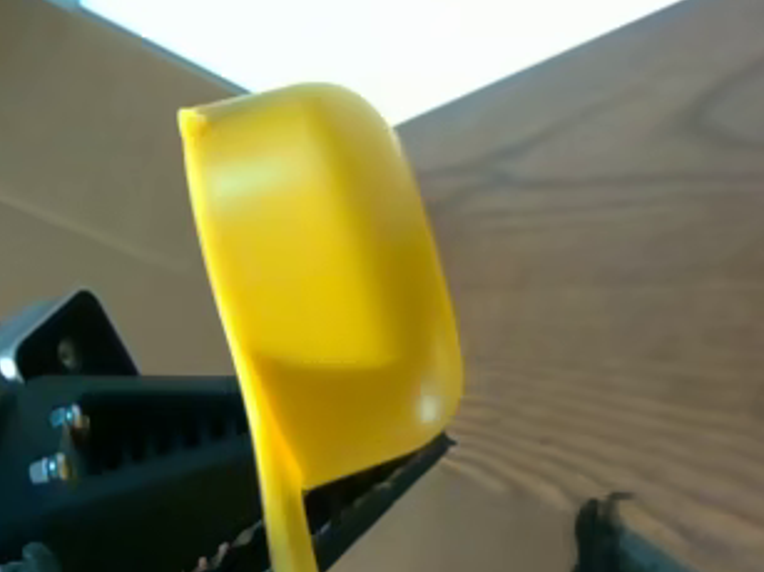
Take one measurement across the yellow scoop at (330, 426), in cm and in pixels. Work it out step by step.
Actual size ≈ 3.0 cm
Edge pixels: (254, 442), (456, 401)
Size in the image = √((456 - 254)² + (442 - 401)²) = 206 px
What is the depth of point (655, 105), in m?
0.531
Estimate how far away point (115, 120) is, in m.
0.886
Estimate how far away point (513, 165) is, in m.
0.658
